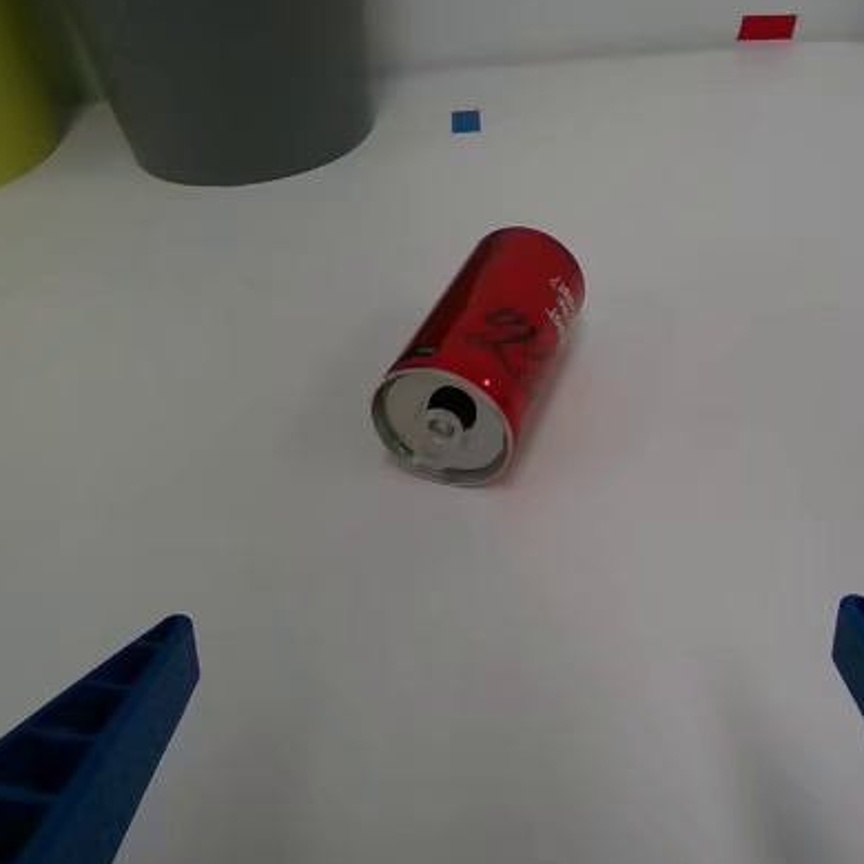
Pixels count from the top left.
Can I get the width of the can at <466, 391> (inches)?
approx. 1.9 inches
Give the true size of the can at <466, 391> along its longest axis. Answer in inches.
approx. 4.3 inches
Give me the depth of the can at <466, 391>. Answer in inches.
approx. 11.5 inches
